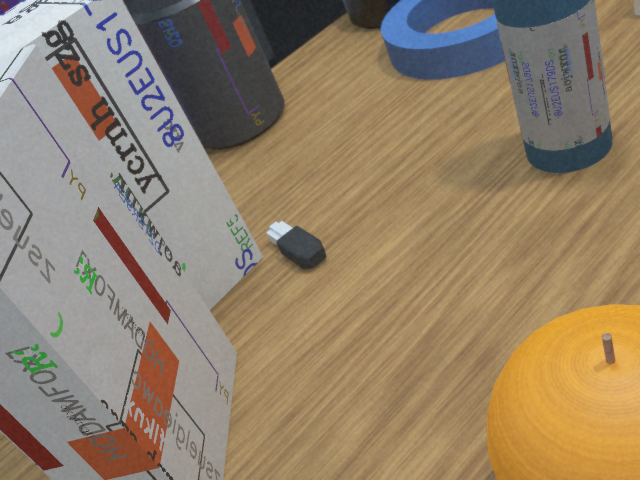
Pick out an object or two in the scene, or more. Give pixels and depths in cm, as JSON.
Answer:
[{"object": "plug", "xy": [297, 245], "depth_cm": 39.7}]

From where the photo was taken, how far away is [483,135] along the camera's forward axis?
1.419 ft

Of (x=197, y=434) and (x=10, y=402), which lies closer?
(x=10, y=402)

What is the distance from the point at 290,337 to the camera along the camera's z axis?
0.363 meters

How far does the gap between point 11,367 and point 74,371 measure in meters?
0.019

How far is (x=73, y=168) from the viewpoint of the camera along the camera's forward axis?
0.866 ft

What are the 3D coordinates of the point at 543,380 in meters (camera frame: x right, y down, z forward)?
(0.063, 0.040, 0.208)

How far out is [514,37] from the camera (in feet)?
1.122

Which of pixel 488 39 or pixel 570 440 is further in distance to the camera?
pixel 488 39

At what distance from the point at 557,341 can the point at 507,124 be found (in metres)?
0.242

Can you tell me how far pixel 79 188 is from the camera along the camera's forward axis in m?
0.264

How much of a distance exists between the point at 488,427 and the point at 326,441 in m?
0.099

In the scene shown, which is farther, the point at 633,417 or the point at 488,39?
the point at 488,39

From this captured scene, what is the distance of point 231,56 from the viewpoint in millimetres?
490

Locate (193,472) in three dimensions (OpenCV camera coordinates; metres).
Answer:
(-0.050, 0.092, 0.288)

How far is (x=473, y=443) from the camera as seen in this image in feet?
0.930

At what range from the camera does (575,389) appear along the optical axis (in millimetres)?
200

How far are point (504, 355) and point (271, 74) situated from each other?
299 mm
